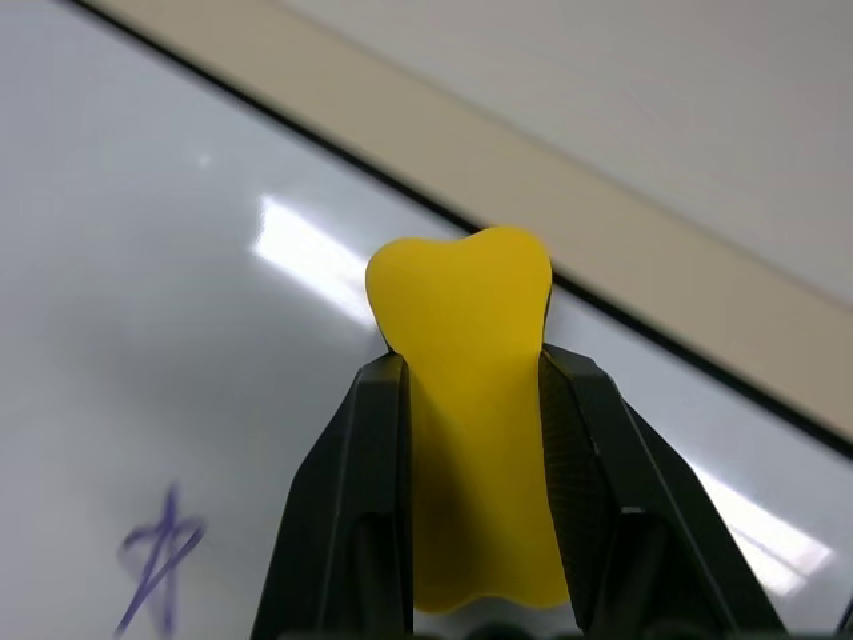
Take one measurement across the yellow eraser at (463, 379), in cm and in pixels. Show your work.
Real size ≈ 6.5 cm
Opposite edges: (456, 240), (475, 599)
Size in pixels = √((475 − 456)² + (599 − 240)²) = 360 px
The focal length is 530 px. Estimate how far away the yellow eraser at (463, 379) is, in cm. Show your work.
Distance from the camera = focal length × real size / size in pixels = 530 × 6.5 / 360 = 9.6 cm
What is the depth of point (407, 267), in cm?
10.1
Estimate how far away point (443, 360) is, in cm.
9.6
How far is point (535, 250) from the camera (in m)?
0.105
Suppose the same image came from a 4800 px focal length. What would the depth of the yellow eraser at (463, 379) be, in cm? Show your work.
Distance from the camera = focal length × real size / size in pixels = 4800 × 6.5 / 360 = 86.7 cm
